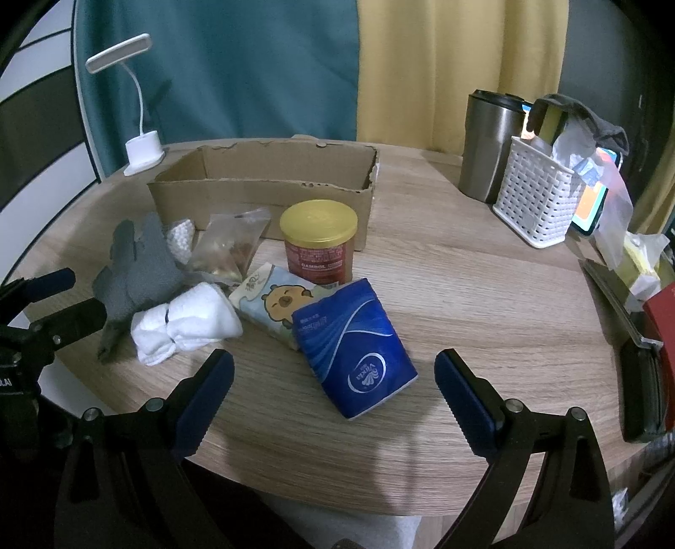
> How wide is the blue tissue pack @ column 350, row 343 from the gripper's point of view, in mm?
That'd be about 56 mm.
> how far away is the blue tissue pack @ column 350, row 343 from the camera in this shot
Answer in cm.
Roughly 14.9 cm.
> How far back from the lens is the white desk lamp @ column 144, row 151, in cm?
Estimated at 43.6 cm.
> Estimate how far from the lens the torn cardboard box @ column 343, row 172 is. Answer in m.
Roughly 0.313 m from the viewpoint.
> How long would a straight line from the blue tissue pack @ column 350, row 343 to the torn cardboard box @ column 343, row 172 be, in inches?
Looks like 9.3 in.
